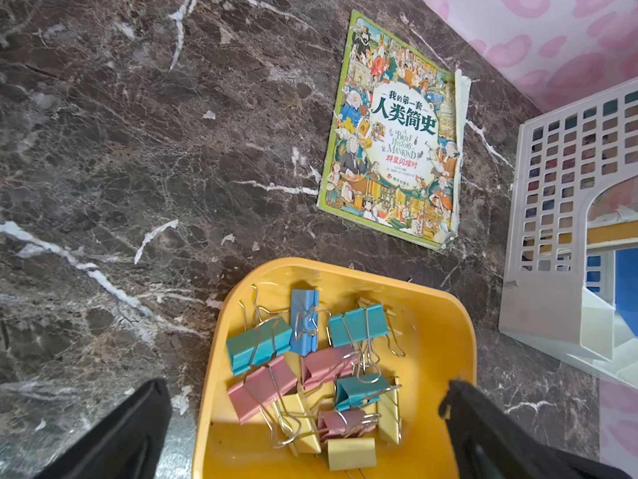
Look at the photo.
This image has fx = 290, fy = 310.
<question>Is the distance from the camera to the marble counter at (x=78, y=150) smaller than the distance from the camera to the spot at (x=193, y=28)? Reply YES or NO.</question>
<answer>YES</answer>
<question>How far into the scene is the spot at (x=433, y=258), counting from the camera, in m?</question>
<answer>~0.37 m</answer>
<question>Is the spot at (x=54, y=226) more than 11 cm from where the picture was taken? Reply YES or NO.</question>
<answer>YES</answer>
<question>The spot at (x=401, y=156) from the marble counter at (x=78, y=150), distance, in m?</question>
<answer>~0.31 m</answer>
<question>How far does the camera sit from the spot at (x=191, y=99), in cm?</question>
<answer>~24 cm</answer>
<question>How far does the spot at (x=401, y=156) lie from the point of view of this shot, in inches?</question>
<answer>~14 in</answer>
